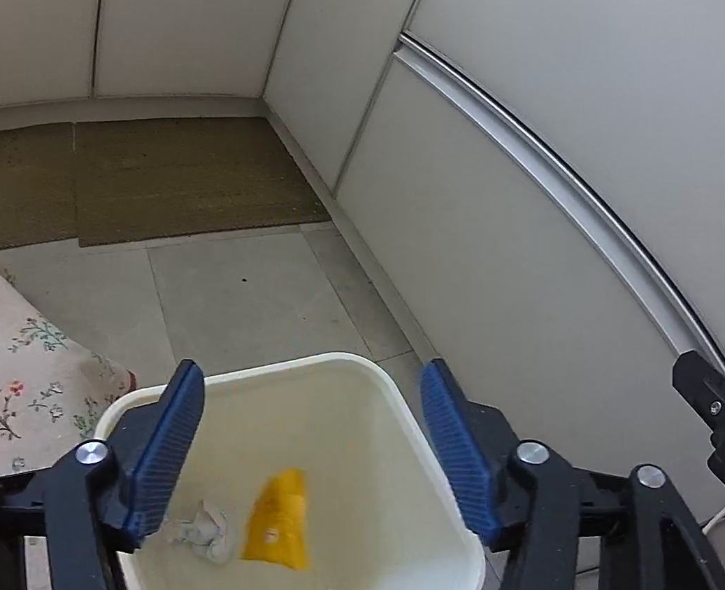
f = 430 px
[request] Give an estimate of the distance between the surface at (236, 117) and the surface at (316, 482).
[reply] About 0.87 m apart.
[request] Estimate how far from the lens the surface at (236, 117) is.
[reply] Close to 0.98 m.
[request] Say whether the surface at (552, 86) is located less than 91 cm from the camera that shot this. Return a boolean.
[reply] True
